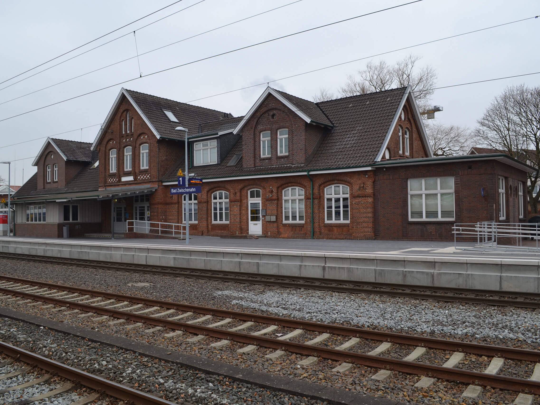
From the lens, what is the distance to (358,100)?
27.3 meters

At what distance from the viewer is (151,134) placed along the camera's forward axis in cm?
3159

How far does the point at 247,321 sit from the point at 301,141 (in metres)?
17.2

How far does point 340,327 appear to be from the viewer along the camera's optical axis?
308 inches

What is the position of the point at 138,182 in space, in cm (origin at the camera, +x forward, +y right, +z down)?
(3249, -944, -141)

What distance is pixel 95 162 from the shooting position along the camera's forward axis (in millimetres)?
39777

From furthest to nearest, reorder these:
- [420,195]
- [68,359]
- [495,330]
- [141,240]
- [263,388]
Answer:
1. [141,240]
2. [420,195]
3. [495,330]
4. [68,359]
5. [263,388]

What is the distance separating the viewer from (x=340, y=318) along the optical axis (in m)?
9.04

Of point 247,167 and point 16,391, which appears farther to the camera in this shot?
point 247,167

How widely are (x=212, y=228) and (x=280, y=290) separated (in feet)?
54.6

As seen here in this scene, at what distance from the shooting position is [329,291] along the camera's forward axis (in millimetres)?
11942

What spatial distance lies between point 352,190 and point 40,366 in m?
18.3

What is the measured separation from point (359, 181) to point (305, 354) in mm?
16612

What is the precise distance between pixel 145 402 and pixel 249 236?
811 inches

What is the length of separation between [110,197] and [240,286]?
1824cm

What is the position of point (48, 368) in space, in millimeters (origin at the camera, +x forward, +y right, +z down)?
(6174, -3034, 2273)

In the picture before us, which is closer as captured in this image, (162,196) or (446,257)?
(446,257)

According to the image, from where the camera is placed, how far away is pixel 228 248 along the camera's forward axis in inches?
666

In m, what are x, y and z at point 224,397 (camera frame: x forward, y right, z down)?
(5.30, -0.53, 2.27)

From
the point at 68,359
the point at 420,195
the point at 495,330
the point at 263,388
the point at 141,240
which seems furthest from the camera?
the point at 141,240

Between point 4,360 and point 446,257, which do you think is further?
point 446,257

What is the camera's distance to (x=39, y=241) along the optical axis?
2564 cm

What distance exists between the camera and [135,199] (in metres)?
33.1
